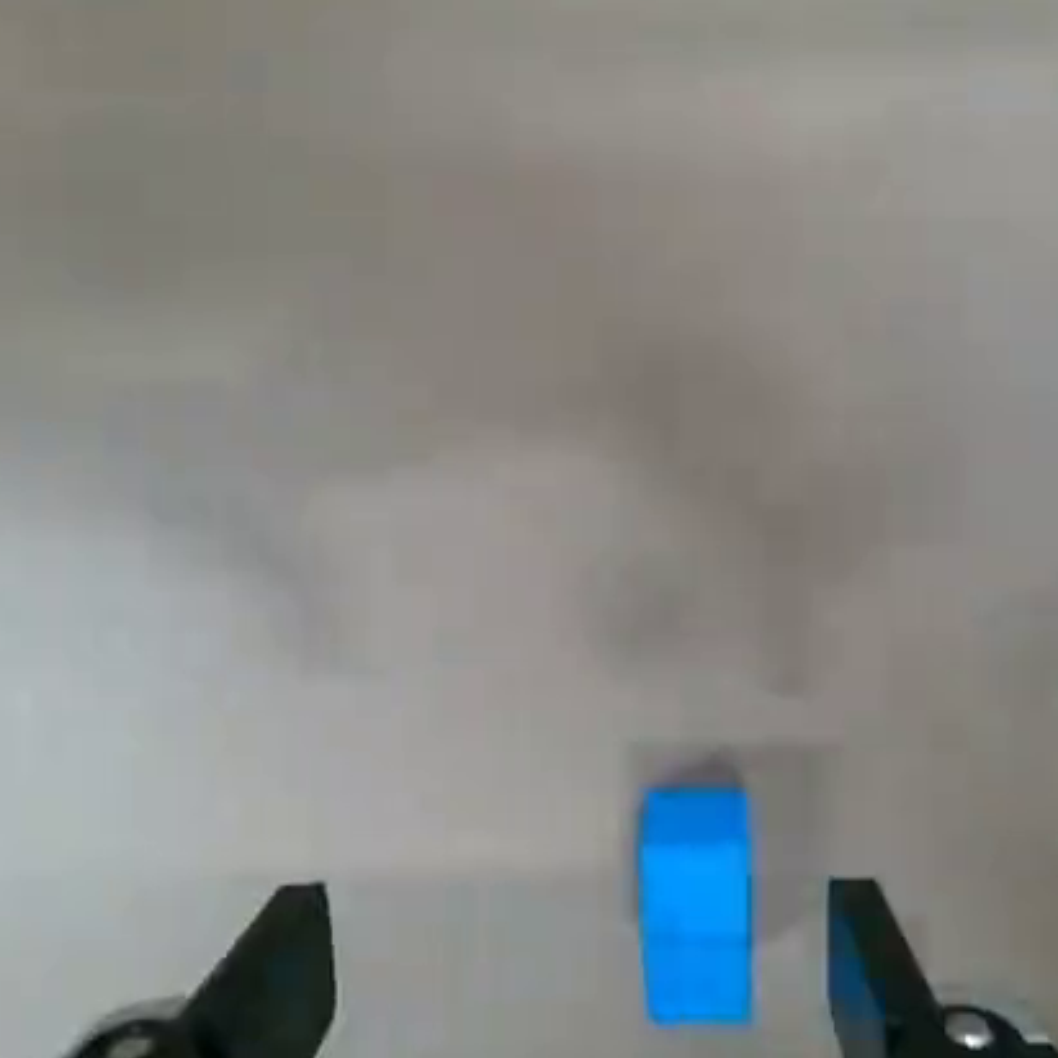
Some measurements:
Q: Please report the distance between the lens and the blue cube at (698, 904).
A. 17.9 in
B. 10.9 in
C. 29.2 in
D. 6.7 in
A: D.
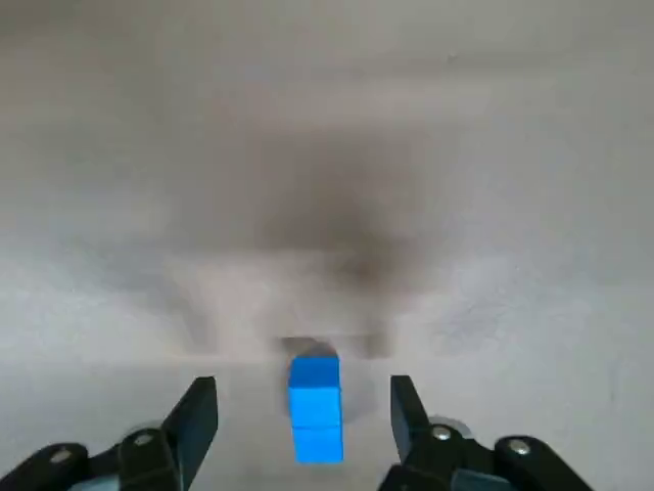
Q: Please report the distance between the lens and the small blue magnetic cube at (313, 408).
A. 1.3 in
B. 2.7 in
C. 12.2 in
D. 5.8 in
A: D.
